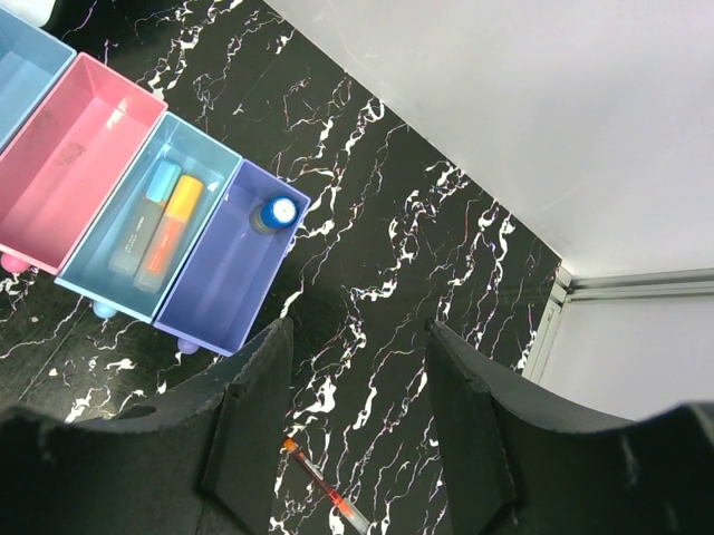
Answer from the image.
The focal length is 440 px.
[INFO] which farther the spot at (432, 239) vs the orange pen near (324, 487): the spot at (432, 239)
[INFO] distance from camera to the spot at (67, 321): 15.2 inches
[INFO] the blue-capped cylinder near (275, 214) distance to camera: 16.2 inches
